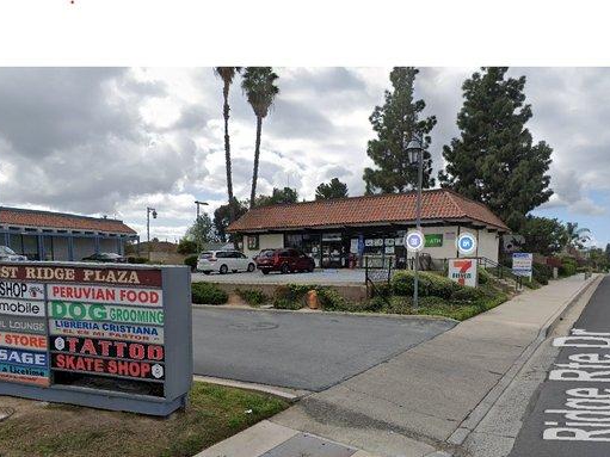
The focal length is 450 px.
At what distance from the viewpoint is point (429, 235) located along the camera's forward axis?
23880 mm

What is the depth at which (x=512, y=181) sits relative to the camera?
36.2 metres

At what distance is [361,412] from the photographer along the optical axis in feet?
18.8

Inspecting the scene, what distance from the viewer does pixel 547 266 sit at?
1395 inches

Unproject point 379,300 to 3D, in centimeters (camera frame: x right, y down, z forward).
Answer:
(235, 227, 1417)

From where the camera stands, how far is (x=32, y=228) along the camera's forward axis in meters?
38.9

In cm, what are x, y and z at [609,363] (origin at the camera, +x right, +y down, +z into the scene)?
(576, 255, 846)

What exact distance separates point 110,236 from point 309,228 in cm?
2876

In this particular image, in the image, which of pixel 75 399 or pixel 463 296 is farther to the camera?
pixel 463 296

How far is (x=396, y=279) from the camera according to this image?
49.5 ft

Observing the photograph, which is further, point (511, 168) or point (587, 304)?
point (511, 168)

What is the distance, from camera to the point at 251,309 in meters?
14.7

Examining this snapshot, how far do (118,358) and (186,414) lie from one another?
3.32 ft

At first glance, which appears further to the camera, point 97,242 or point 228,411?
point 97,242

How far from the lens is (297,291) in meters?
15.4

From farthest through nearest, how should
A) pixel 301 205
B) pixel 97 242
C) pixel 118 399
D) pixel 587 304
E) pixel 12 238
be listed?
pixel 97 242 → pixel 12 238 → pixel 301 205 → pixel 587 304 → pixel 118 399

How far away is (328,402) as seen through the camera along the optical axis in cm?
594

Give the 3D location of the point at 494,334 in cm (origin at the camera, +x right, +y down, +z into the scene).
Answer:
(466, 261, 1098)

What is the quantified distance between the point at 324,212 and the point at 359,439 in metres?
23.3

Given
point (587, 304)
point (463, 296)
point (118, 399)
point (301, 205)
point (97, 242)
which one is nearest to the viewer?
point (118, 399)

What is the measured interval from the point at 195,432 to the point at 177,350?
0.91 metres

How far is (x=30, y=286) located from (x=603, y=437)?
273 inches

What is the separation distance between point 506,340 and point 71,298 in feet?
30.2
